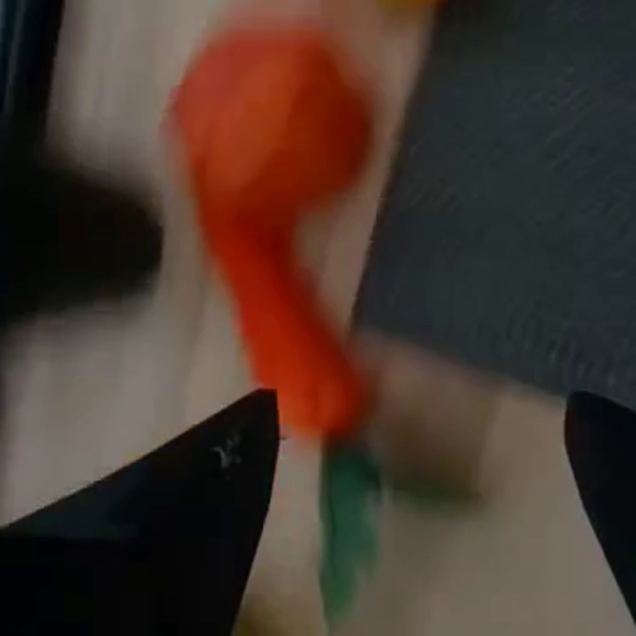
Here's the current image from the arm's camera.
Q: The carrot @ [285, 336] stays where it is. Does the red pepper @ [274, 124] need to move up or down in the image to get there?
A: down
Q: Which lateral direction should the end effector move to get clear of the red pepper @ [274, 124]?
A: right
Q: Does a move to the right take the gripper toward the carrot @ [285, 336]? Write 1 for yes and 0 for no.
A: 0
